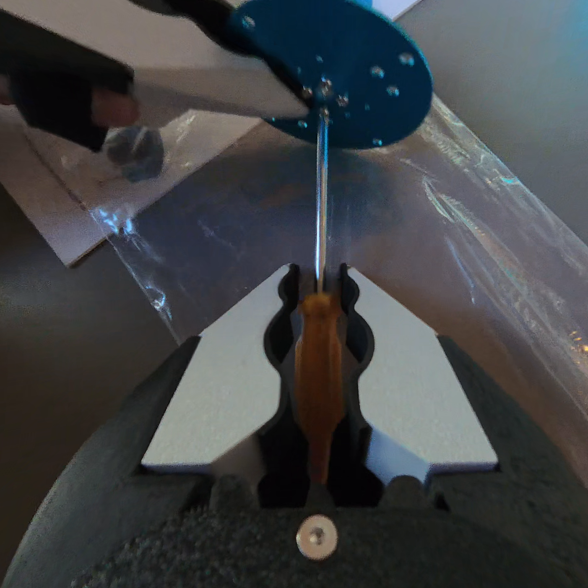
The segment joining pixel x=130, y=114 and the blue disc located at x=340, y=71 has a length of 7.7 cm.
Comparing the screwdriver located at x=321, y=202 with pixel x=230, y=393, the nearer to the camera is pixel x=230, y=393.
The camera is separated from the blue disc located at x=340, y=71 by 11.7 cm.
